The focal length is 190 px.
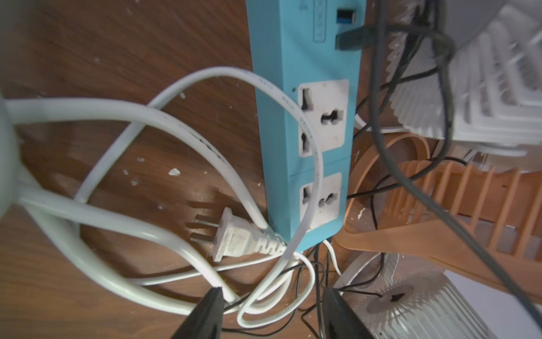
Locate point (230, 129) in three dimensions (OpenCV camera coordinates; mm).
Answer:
(-24, -26, 115)

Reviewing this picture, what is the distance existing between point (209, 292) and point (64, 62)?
106mm

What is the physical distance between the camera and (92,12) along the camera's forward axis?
0.244 feet

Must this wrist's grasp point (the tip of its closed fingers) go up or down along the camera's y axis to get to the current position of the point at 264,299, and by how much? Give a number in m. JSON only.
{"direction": "down", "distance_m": 0.051}

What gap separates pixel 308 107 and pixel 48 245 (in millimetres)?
138

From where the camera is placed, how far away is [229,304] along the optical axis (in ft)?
0.467

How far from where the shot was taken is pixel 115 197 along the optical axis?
0.318ft

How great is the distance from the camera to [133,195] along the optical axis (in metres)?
0.101

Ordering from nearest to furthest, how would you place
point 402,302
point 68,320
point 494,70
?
point 494,70
point 68,320
point 402,302

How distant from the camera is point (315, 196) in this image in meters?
0.108

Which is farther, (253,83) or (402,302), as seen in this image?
(402,302)

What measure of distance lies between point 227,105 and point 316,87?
0.050m

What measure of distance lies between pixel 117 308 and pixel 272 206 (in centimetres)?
11.0

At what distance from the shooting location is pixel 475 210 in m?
0.124

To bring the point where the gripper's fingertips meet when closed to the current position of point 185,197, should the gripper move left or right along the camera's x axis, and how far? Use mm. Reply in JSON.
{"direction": "left", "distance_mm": 52}

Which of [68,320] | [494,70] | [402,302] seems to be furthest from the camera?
[402,302]

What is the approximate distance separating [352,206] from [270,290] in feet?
0.349

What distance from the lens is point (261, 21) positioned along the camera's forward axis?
0.088 m

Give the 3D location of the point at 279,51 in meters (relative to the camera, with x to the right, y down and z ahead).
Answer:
(0.004, -0.051, 0.083)

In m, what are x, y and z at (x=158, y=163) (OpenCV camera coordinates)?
(-0.061, -0.006, 0.103)

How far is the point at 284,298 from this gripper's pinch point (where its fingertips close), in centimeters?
10.9

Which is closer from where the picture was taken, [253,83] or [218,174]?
[253,83]

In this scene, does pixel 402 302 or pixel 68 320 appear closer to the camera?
pixel 68 320

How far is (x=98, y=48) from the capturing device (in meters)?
0.078

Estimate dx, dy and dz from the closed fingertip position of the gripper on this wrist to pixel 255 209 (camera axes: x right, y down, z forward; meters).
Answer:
(-0.010, -0.030, 0.027)

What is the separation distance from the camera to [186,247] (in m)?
0.115

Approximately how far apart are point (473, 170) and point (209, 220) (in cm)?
18.4
